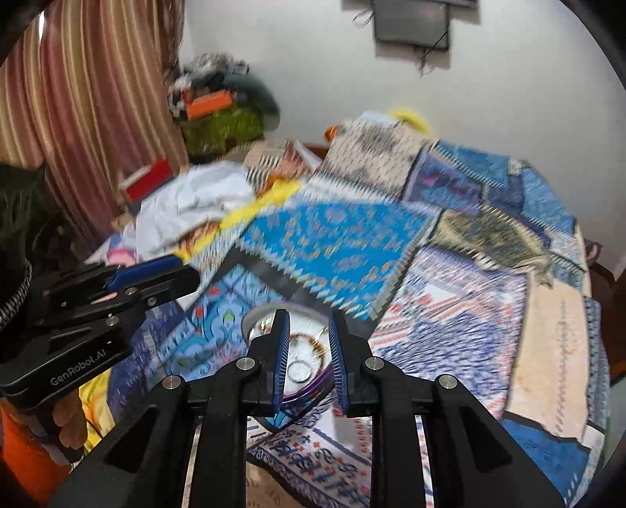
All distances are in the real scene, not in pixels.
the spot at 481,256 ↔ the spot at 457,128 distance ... 119 cm
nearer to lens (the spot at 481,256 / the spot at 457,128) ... the spot at 481,256
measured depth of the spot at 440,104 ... 97 cm
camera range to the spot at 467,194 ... 49 cm
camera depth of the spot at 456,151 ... 57 cm
